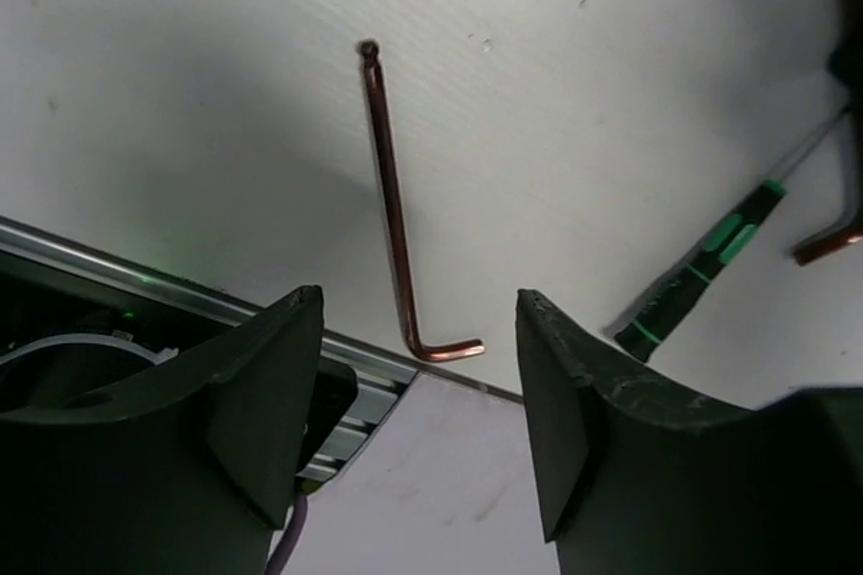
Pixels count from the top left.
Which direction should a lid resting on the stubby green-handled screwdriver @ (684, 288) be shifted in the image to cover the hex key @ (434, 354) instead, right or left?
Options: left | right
left
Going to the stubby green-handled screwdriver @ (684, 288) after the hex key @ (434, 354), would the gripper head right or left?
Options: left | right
right
